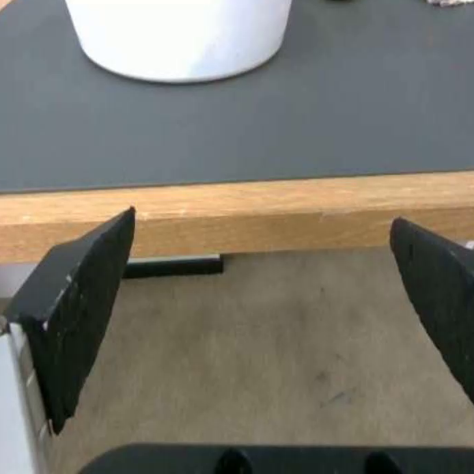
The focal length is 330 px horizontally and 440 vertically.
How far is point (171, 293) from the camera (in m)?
1.072
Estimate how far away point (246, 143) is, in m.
0.209
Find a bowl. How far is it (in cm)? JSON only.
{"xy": [182, 29], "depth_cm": 22.3}
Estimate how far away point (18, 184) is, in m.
0.176
